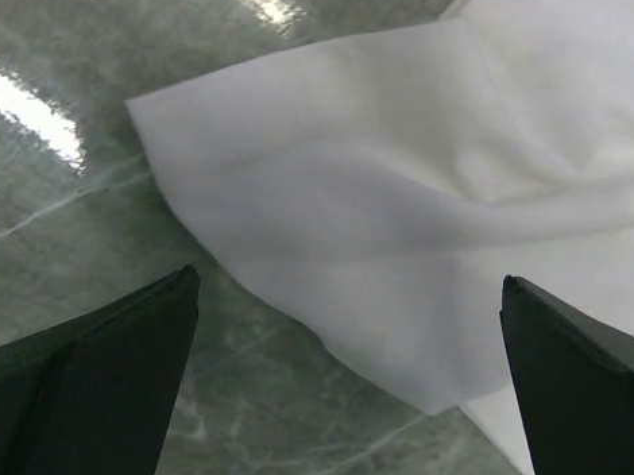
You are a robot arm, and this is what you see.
Going 4cm along the direction the fingers point: short of the white cloth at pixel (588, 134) still?
Answer:
yes
Is the white cloth left or right of the robot hand? Tell me briefly.
Answer:
Right, no doubt.
